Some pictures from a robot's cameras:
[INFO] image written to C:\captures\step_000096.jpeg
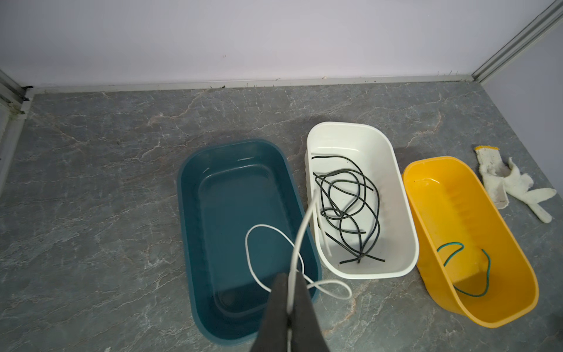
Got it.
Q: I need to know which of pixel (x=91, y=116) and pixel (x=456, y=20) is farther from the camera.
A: pixel (x=456, y=20)
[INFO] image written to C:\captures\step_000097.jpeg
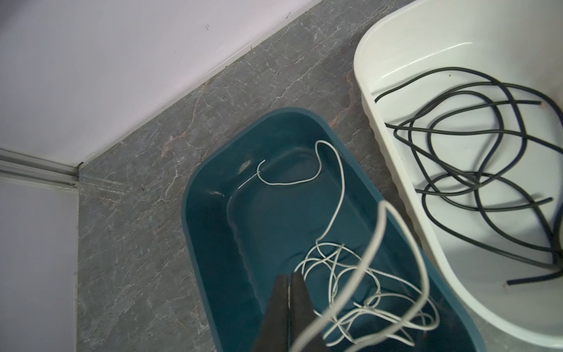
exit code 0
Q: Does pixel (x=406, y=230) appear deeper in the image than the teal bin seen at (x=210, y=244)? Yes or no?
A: no
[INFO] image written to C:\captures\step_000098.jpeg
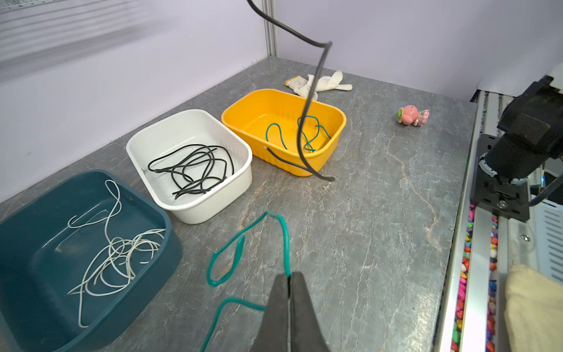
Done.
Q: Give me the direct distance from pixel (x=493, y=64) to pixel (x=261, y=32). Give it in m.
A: 0.739
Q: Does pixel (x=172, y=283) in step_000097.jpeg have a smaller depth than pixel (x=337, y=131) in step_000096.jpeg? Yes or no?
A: yes
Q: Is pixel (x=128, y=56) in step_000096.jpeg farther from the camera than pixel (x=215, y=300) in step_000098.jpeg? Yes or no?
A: yes
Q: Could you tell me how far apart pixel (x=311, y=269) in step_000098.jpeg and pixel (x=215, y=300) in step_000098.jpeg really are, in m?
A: 0.133
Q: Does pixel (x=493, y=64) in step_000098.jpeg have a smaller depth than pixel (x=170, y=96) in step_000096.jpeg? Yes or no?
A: no
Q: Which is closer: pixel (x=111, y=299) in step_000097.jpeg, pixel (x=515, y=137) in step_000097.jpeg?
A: pixel (x=515, y=137) in step_000097.jpeg
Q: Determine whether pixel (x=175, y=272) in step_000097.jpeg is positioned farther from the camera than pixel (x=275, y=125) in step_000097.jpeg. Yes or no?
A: yes
